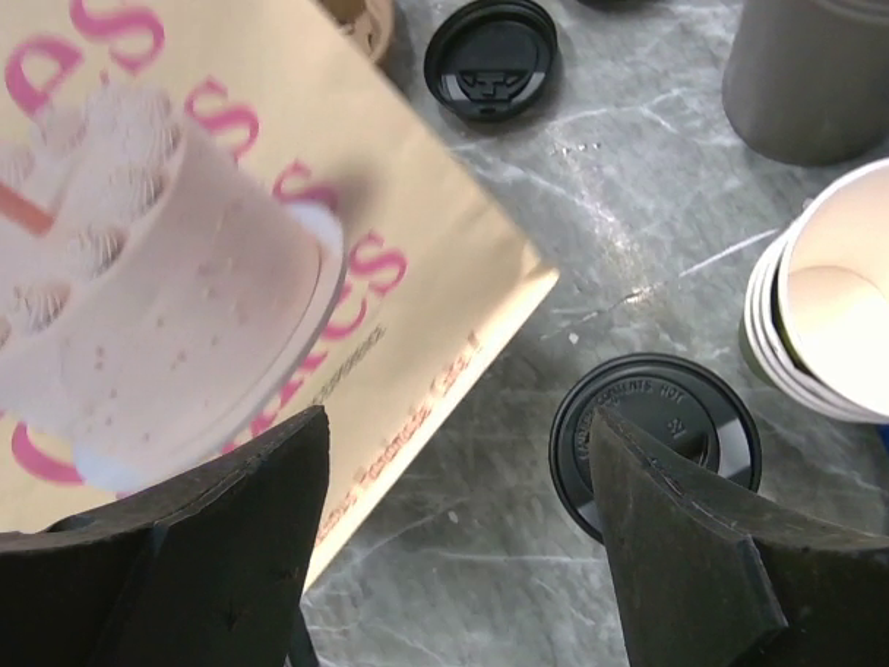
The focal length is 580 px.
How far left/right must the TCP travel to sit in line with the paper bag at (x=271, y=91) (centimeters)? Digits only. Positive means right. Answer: -6.1
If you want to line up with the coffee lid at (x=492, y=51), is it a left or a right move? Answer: right
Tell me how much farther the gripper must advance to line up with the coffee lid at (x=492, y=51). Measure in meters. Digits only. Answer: 0.330
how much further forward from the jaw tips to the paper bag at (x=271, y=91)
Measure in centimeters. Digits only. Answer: 9.7
